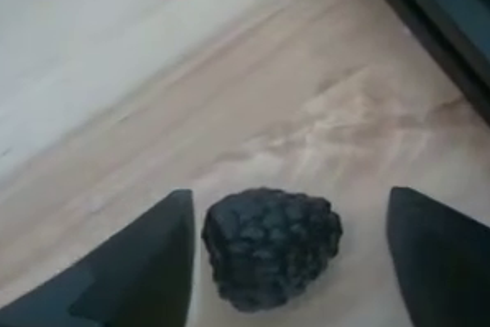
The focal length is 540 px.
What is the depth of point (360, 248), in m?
0.110
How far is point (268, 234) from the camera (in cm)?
10.1
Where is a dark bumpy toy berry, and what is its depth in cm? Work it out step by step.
Position in the image: (270, 227)
Edge pixels: (211, 262), (341, 226)
Size in pixels = √((341 − 211)² + (262 − 226)²) = 135 px
Real size ≈ 2.6 cm
Depth = focal length × real size / size in pixels = 540 × 2.6 / 135 = 10.4 cm
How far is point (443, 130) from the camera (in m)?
0.115
